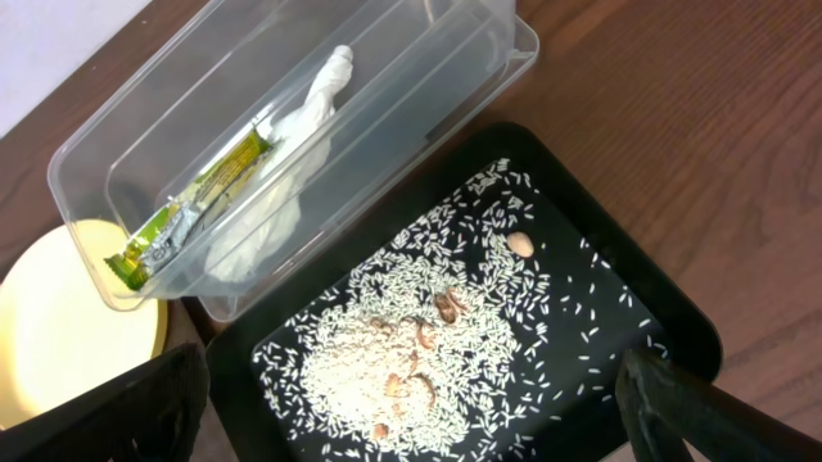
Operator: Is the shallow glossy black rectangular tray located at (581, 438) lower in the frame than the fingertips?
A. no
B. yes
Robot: B
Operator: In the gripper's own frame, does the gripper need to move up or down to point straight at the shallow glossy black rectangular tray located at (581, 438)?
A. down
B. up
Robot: A
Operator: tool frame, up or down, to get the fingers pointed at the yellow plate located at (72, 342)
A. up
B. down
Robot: B
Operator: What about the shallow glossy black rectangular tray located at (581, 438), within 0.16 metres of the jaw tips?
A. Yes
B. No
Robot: B
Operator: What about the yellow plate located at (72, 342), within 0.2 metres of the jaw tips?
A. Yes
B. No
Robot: B
